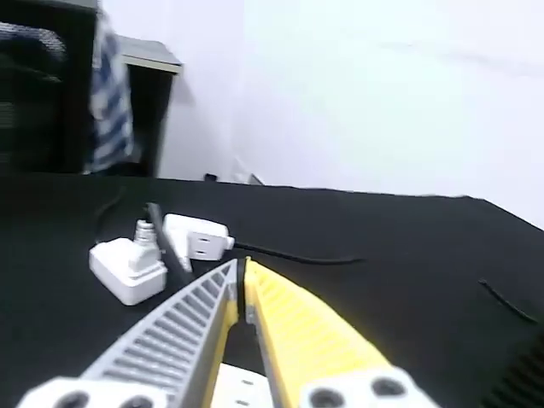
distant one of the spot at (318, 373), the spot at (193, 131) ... The spot at (193, 131)
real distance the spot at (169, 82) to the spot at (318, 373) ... 6.4 ft
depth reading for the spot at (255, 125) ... 5.6 ft
